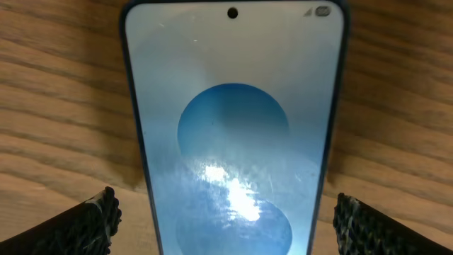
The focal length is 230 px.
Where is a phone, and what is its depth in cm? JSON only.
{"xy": [235, 62], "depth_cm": 7.7}
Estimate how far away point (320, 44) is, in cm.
7.5
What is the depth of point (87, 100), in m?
0.091
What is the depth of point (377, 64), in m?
0.086
